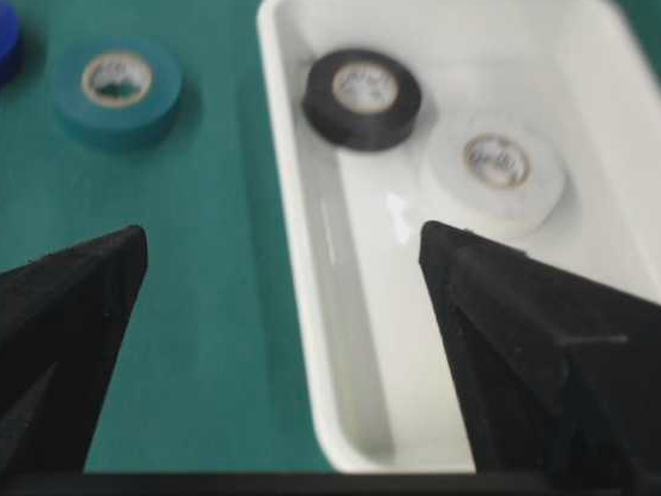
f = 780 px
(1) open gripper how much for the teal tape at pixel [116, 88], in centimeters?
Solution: I'd say 6.6 centimeters.
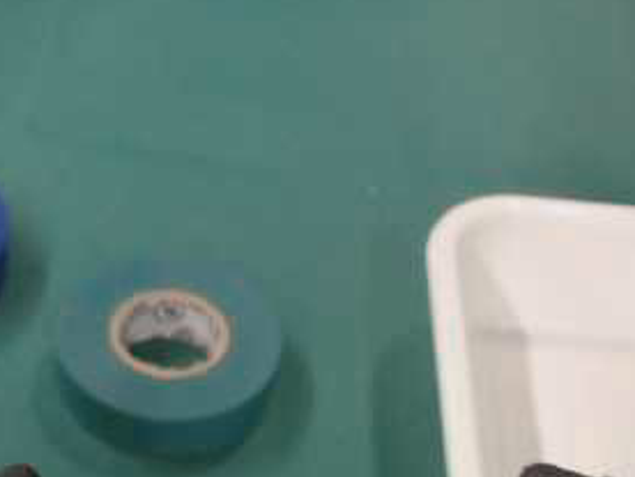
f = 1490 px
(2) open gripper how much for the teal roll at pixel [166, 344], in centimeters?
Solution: I'd say 6.7 centimeters.
